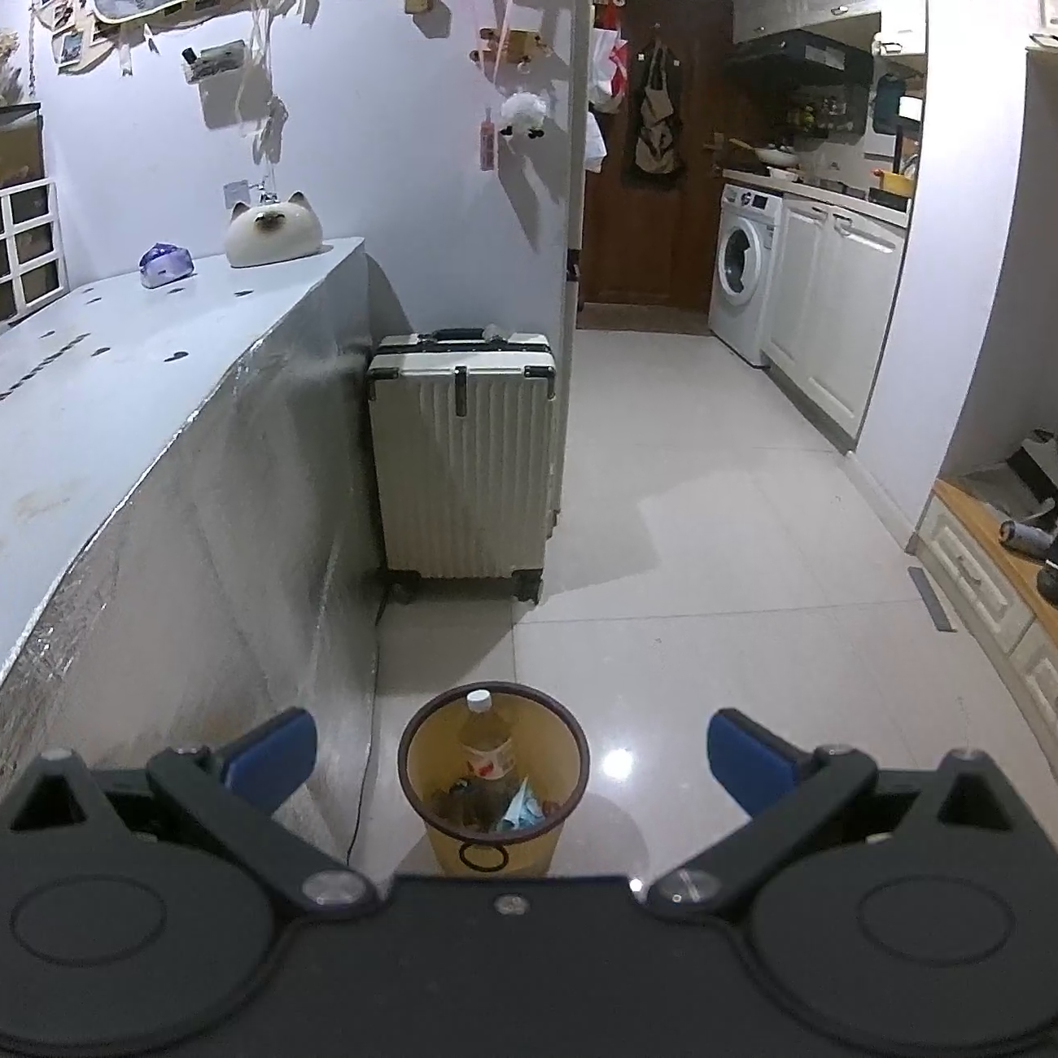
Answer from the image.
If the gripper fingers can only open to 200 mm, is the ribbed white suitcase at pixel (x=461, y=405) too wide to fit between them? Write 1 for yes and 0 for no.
1
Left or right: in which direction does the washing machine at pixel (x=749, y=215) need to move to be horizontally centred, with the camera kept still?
left
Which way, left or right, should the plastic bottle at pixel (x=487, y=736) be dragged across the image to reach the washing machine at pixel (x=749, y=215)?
right
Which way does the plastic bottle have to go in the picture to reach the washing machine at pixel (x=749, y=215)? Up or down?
up
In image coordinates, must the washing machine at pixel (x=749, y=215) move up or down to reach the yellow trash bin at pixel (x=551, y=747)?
down
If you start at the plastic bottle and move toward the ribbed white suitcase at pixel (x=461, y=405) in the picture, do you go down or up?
up
